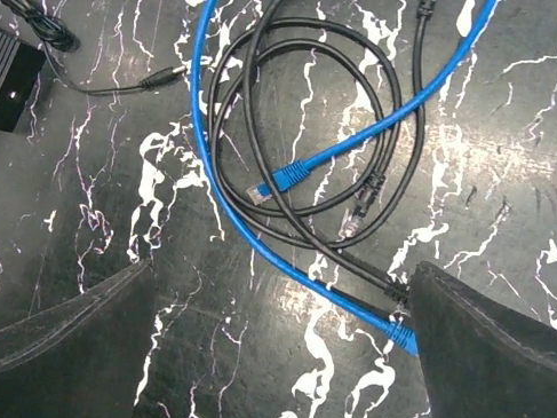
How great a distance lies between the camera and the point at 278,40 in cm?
33.6

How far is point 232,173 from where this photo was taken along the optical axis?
0.344m

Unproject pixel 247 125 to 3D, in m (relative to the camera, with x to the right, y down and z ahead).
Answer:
(-0.020, -0.054, 0.320)

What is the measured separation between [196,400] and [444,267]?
196mm

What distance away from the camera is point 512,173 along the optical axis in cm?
30.8

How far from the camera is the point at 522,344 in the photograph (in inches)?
3.28

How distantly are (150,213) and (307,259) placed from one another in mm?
117

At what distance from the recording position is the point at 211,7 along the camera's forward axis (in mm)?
315

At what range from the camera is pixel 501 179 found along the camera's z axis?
1.016 feet

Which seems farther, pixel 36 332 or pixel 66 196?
pixel 66 196

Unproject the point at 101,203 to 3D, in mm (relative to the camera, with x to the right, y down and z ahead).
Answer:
(-129, -4, 364)

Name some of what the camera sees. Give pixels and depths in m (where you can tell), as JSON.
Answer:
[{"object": "blue cable", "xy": [196, 99]}, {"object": "blue plug", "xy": [292, 171], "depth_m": 0.323}, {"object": "black cable", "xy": [260, 64]}]

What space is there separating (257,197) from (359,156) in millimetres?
73

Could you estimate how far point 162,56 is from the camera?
1.154 ft

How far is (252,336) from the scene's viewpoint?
1.131ft

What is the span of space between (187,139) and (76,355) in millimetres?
270

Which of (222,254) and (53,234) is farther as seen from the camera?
(53,234)

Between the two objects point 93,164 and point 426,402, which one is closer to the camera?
point 426,402
